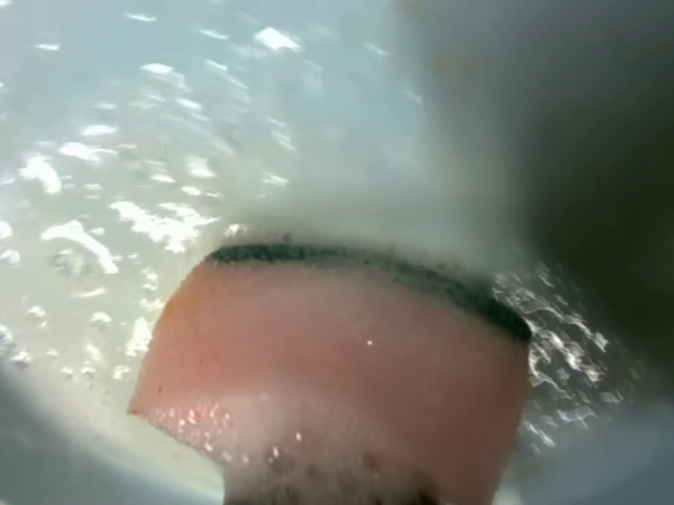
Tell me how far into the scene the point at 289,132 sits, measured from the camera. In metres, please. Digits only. 0.066
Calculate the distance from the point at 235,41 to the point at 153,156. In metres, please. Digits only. 0.023
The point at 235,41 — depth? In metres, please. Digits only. 0.060
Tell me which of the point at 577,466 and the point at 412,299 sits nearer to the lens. point at 412,299
